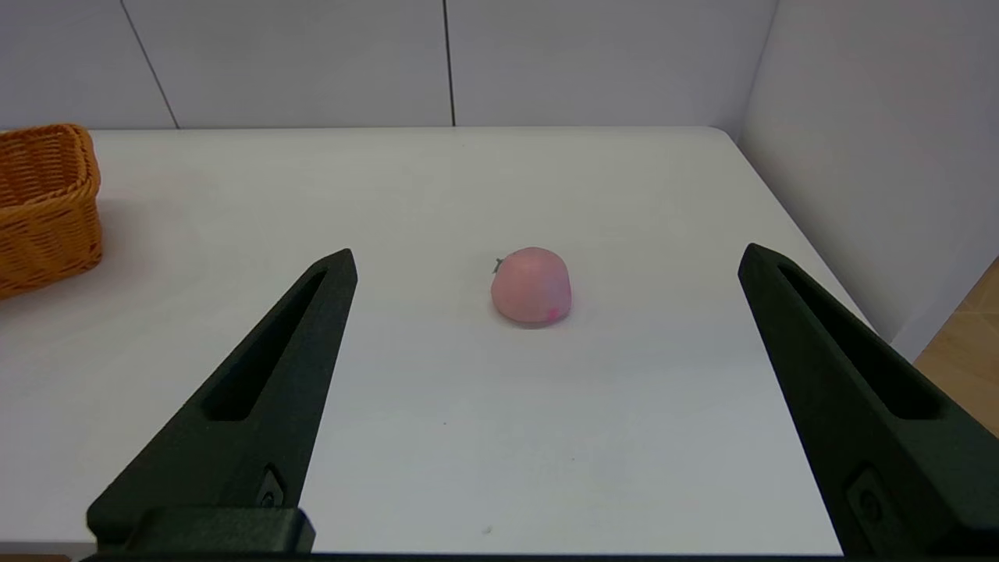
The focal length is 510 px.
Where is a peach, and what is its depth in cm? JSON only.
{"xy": [531, 284], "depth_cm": 38.0}
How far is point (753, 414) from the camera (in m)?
0.337
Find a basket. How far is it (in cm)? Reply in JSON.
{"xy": [47, 203], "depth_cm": 41.9}
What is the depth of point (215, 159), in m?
0.667
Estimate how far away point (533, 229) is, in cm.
51.9
